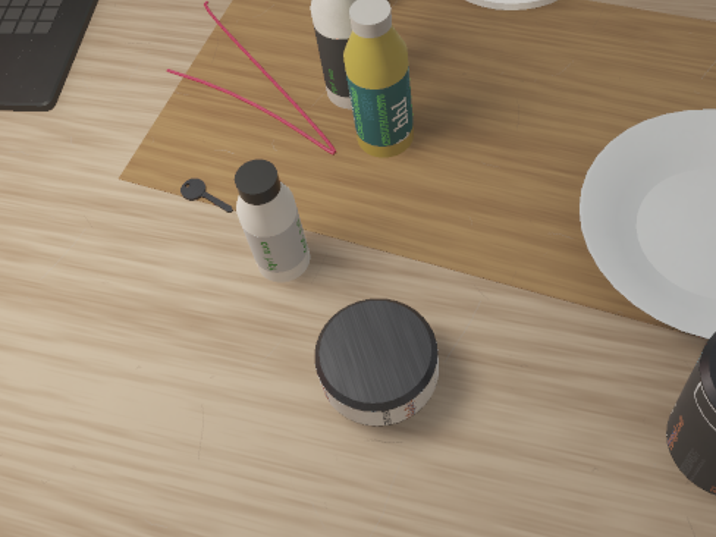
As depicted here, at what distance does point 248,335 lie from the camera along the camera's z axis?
25.84 inches

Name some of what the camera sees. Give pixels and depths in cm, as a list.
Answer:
- key (198, 192): 72.6 cm
- bottle (379, 79): 64.8 cm

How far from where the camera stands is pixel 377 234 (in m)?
0.690

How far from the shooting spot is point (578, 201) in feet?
2.249

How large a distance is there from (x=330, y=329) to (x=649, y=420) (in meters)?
0.222

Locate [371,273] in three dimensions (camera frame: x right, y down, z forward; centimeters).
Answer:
(1.1, 0.4, 67.3)

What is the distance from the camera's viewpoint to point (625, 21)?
779 millimetres

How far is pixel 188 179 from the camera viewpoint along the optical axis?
734 mm

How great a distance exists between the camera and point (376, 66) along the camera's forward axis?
2.100ft

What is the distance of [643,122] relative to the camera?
68.8 centimetres

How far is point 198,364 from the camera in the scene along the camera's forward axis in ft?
2.127

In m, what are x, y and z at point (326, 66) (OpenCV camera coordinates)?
(-0.026, -0.170, 0.726)
